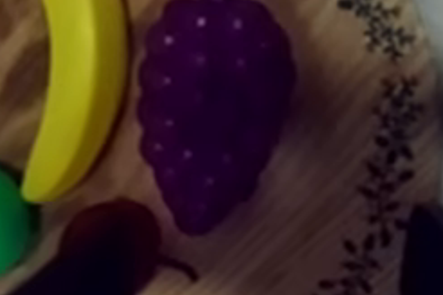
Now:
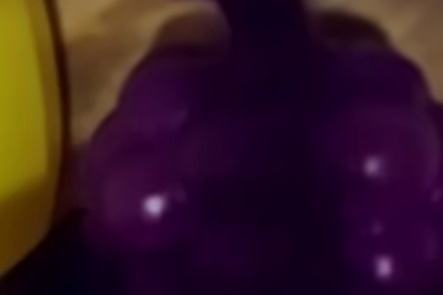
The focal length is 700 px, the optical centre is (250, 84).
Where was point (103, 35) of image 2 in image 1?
[144, 18]
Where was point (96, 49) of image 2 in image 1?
[141, 24]
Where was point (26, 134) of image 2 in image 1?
[112, 44]
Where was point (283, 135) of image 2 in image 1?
[194, 7]
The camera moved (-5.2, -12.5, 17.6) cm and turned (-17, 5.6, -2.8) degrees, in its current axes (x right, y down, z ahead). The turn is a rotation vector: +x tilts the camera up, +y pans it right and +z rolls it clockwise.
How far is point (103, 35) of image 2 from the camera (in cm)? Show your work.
Same point in image 1: (144, 18)
Lens distortion: small
Without the rotation = (144, 18) rotated by (17, -5.6, 2.8) degrees = (70, -216)
Parallax in y = -216 − 35 = -251 px
Pixels from centre = -216 − 84 = -300 px
Depth = (focal length × move down − pixels from centre × move ahead) ÷ parallax = (700 × (-12.5) − (-300) × 17.6) ÷ (-251) = (-8750 − (-5280)) ÷ (-251) = -3470 ÷ (-251) = 13.8 cm
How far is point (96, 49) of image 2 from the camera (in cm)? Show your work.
Same point in image 1: (141, 24)
Lens distortion: small
Without the rotation = (141, 24) rotated by (17, -5.6, 2.8) degrees = (67, -209)
Parallax in y = -209 − 49 = -258 px
Pixels from centre = -209 − 84 = -293 px
Depth = (focal length × move down − pixels from centre × move ahead) ÷ parallax = (700 × (-12.5) − (-293) × 17.6) ÷ (-258) = (-8750 − (-5156.8)) ÷ (-258) = -3593.2 ÷ (-258) = 13.9 cm
